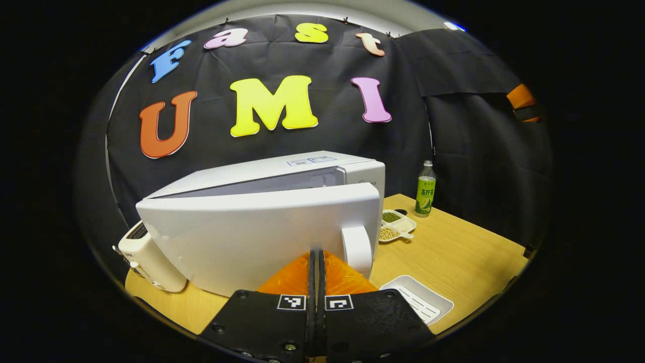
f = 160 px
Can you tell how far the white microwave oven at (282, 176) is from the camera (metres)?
0.211 metres

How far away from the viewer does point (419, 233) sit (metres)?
0.378 metres

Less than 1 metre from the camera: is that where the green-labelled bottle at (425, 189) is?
Yes

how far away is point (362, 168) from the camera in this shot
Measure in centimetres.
21.9 centimetres

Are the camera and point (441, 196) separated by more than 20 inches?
Yes

